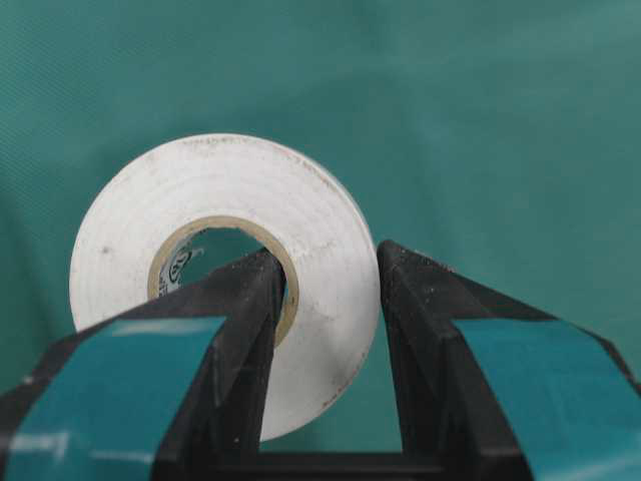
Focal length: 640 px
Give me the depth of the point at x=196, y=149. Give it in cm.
13.3 centimetres.
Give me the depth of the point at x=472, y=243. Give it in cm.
21.4 centimetres.
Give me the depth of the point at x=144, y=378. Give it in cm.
8.1 centimetres.
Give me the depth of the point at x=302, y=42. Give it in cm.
21.6 centimetres.
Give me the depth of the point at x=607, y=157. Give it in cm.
21.0 centimetres.
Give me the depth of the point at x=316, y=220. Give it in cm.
13.5 centimetres.
